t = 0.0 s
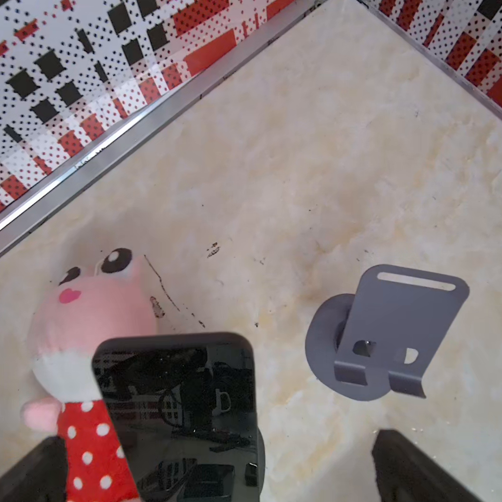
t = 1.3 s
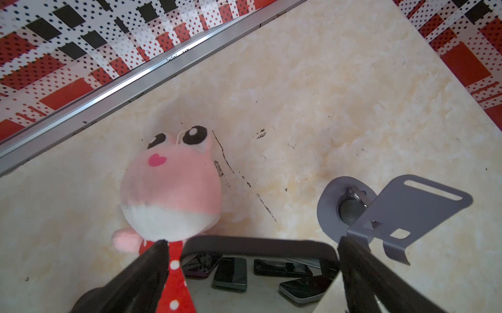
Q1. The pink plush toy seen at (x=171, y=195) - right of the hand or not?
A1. No.

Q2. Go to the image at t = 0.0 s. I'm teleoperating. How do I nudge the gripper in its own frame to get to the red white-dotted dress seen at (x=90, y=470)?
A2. Left: 8.8 cm, down: 12.0 cm and forward: 7.8 cm.

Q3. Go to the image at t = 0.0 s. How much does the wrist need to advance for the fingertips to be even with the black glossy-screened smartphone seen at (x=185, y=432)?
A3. Roughly 4.6 cm.

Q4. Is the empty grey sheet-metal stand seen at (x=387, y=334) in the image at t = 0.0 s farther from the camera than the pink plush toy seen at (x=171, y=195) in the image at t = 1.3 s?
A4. Yes.

